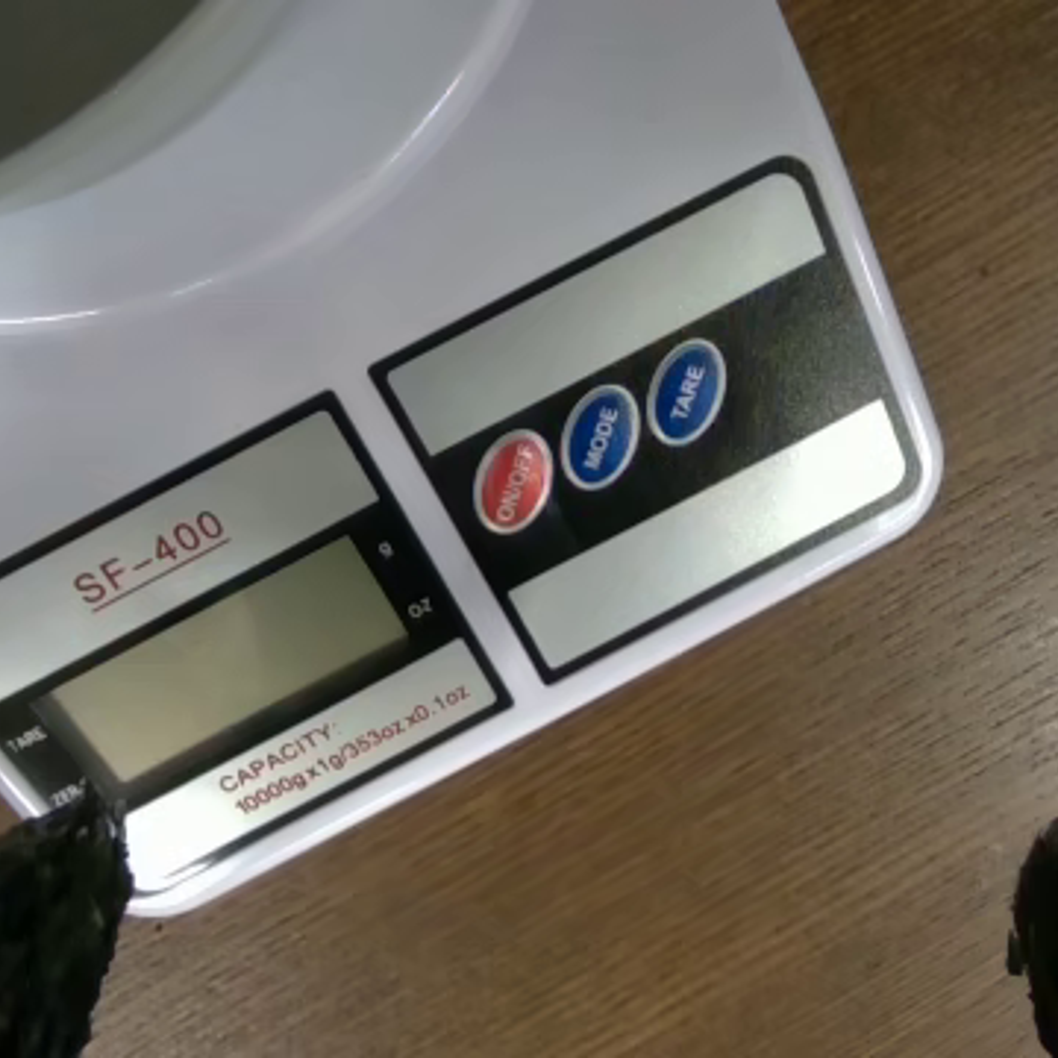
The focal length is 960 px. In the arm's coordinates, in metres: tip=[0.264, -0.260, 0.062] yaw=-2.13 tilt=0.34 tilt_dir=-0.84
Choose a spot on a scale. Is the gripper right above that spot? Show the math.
Scale: pixel (615, 589)
Where the gripper would land: (549, 697)
Gap right in the image ≈ 0.010 m
Gap up in the image ≈ 0.017 m
Image right, in the arm's axes = (cos(yaw), sin(yaw)) = (cos(-2.13), sin(-2.13)) = (-0.531, -0.848)
Image up, in the arm's axes = (-sin(yaw), cos(yaw)) = (0.848, -0.531)
Move = gap right × image right + gap up × image up = 0.010 × (-0.531, -0.848) + 0.017 × (0.848, -0.531) = (0.009, -0.018) m
Goal = tip + move = (0.264, -0.260) + (0.009, -0.018) = (0.273, -0.278) m
Length of the move = √(0.009² + (-0.018)²) = 0.02012 m
Lined up (within 0.02 m)? 0.02012 ≥ 0.02, so no
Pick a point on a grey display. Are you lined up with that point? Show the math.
Grey display: pixel (221, 662)
Where the gripper would land: (549, 697)
Gap right in the image ≈ -0.048 m
Gap up in the image ≈ 0.007 m
Image right, in the arm's axes = (cos(yaw), sin(yaw)) = (cos(-2.13), sin(-2.13)) = (-0.531, -0.848)
Image up, in the arm's axes = (-sin(yaw), cos(yaw)) = (0.848, -0.531)
Move = gap right × image right + gap up × image up = -0.048 × (-0.531, -0.848) + 0.007 × (0.848, -0.531) = (0.031, 0.037) m
Goal = tip + move = (0.264, -0.260) + (0.031, 0.037) = (0.295, -0.223) m
Length of the move = √(0.031² + 0.037²) = 0.048 m
Lined up (within 0.02 m)? 0.048 ≥ 0.02, so no
